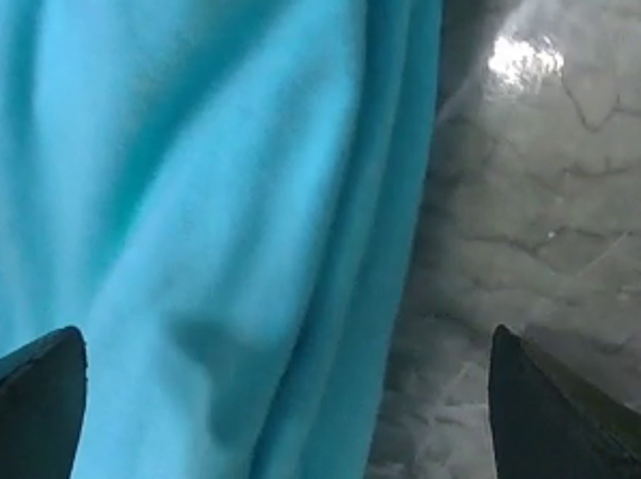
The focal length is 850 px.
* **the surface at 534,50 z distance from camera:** 12.9cm.
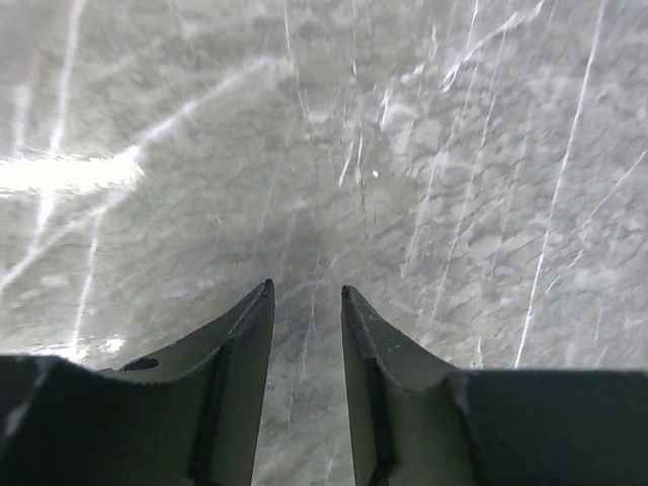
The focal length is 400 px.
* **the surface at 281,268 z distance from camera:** 19.7cm.
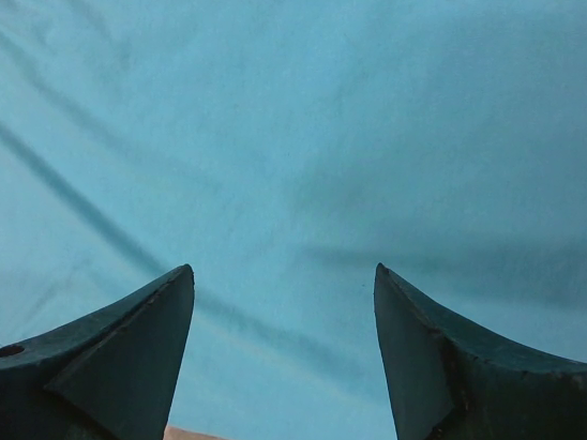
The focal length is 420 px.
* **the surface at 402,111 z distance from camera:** 18.4cm.
